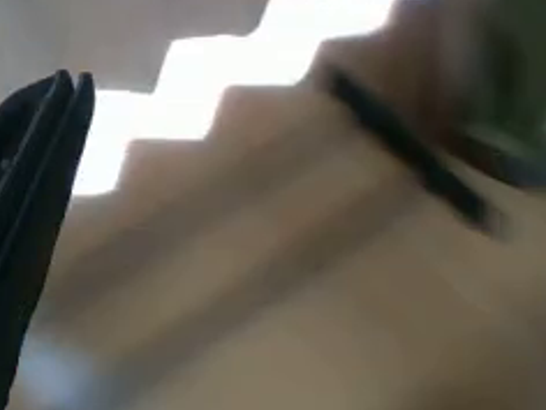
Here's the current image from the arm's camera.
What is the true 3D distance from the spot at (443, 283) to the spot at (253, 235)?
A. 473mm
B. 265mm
B
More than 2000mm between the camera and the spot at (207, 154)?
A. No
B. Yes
A
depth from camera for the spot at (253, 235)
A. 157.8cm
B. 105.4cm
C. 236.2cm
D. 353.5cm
B
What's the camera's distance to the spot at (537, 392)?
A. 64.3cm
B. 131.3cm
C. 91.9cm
C
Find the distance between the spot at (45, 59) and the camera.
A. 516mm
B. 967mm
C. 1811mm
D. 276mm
B
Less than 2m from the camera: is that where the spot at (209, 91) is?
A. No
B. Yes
B
